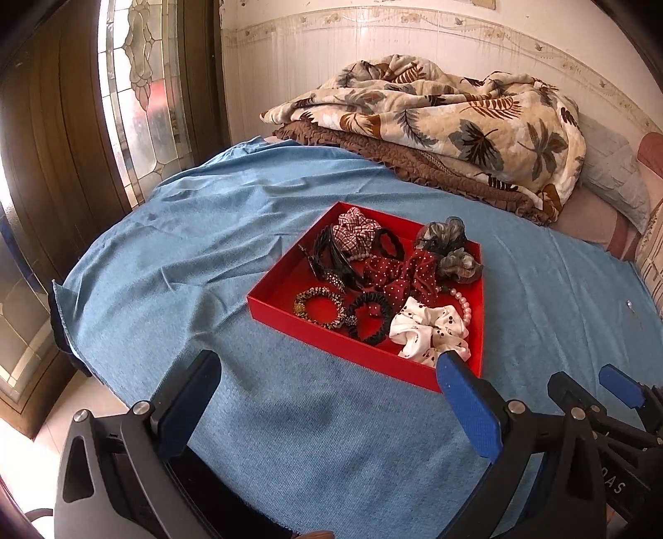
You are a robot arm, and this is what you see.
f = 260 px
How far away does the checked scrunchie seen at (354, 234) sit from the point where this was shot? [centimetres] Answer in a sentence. The depth of the checked scrunchie seen at (354, 234) is 33.7 centimetres.
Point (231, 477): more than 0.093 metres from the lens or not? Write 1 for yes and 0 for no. 1
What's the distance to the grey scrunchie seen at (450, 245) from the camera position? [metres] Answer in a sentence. From where the picture was taken, the grey scrunchie seen at (450, 245) is about 0.309 metres away.
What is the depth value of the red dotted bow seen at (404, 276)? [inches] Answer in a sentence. The distance between the lens and the red dotted bow seen at (404, 276) is 11.1 inches.
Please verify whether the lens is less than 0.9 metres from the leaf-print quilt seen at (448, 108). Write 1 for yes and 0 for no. 1
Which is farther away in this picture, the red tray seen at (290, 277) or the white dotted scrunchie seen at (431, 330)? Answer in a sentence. Comparing the white dotted scrunchie seen at (431, 330) and the red tray seen at (290, 277), the more distant object is the red tray.
